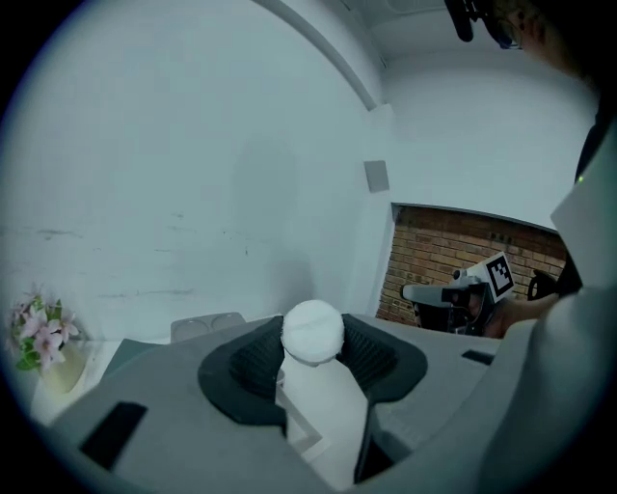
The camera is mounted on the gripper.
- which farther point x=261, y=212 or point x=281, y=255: point x=281, y=255
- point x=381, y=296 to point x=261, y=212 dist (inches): 44.2
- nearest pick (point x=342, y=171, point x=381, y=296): point x=342, y=171
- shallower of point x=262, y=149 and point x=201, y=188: point x=201, y=188
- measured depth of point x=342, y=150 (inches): 27.2
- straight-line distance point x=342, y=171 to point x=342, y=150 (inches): 4.7
